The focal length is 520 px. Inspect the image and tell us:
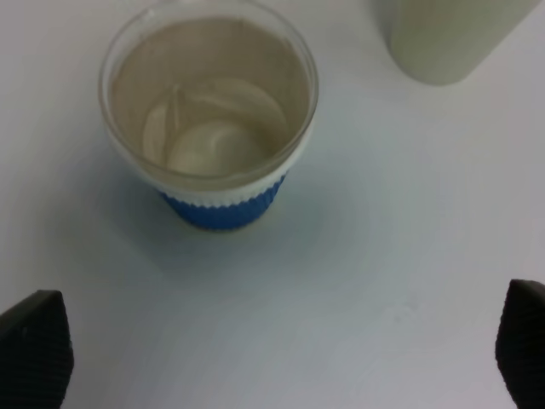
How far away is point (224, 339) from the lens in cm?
27.5

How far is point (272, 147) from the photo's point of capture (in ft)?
1.025

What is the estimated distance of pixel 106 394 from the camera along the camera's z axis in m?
0.262

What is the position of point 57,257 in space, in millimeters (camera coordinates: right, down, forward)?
(-118, 29, 285)

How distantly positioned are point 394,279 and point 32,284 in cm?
19.7

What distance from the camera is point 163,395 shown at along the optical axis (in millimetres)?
265

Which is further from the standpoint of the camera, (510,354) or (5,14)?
(5,14)

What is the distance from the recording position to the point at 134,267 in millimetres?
286

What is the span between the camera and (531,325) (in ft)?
0.360

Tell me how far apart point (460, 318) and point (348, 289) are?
2.50 inches

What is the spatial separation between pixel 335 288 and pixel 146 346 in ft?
0.346

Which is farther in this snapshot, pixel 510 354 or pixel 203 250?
pixel 203 250

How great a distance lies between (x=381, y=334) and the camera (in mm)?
282

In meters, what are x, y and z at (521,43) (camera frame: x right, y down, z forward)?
(0.174, -0.115, 0.370)

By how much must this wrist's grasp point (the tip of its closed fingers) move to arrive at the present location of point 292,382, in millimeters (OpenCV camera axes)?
(7, 61, 147)

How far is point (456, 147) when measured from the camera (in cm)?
33.2

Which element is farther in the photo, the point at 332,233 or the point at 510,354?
the point at 332,233

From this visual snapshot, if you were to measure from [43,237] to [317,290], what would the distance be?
15.4 centimetres

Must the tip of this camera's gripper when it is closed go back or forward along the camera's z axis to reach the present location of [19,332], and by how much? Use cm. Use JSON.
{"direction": "back", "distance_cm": 2.4}

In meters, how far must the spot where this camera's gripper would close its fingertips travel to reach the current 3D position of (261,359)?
0.160

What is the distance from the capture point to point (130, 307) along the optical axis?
0.279m

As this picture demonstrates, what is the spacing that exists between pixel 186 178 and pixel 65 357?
0.109 m

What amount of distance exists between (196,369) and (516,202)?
21.2 centimetres

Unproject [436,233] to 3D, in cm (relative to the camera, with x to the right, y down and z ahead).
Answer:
(9.6, 1.7, 30.7)

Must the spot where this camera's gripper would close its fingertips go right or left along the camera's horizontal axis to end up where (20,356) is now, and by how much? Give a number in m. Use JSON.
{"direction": "left", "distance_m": 0.049}
